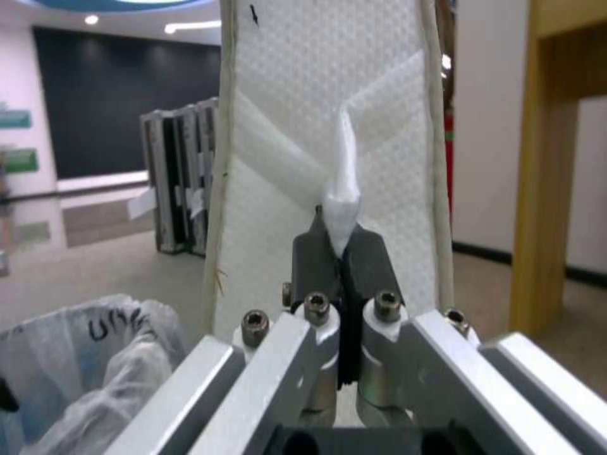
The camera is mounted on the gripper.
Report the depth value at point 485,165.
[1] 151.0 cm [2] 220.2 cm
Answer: 1
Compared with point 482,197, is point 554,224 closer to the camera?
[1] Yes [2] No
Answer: 1
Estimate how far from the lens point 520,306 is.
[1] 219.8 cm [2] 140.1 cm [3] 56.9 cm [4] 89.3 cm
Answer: 4
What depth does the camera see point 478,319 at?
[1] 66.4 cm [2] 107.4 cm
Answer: 2
